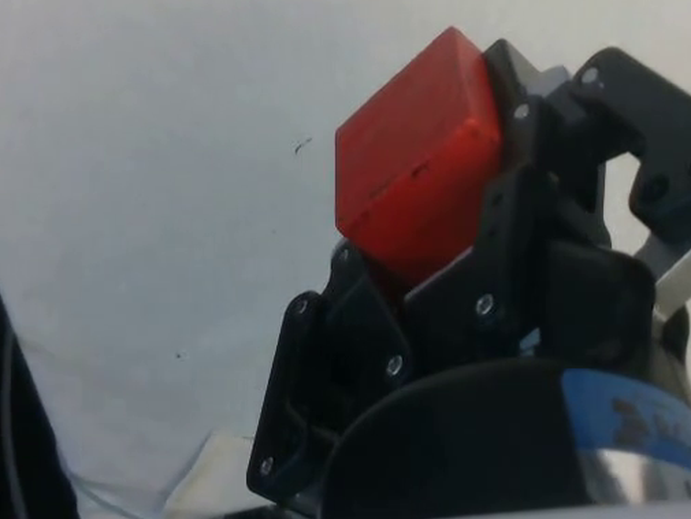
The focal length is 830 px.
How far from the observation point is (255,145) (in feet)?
1.727

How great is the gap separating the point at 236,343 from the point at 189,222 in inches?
4.42

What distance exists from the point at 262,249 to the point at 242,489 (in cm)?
25.2

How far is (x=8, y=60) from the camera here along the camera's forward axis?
19.87 inches

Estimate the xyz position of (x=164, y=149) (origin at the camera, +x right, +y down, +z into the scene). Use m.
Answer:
(-0.116, -0.070, 0.534)

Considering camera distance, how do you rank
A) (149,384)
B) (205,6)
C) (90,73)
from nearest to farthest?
1. (205,6)
2. (90,73)
3. (149,384)

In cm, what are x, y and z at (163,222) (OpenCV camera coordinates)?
(-12.5, -2.5, 57.0)

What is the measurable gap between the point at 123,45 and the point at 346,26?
0.133m

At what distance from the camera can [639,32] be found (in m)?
0.462

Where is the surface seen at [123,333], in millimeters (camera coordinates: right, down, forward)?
(-169, 56, 637)

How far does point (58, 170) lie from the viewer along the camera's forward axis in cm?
55.0

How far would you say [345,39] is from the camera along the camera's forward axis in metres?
0.478

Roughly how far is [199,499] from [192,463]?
0.117 ft

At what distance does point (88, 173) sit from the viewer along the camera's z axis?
1.803 ft

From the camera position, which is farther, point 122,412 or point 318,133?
point 122,412

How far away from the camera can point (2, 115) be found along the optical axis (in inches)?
20.80

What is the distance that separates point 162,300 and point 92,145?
132 mm

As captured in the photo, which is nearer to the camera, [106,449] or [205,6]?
[205,6]

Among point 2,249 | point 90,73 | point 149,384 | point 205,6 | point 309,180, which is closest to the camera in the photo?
point 205,6

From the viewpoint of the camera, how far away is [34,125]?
20.90 inches

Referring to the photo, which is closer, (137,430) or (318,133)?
(318,133)

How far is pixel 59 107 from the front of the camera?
521 mm

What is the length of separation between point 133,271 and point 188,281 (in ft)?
0.129
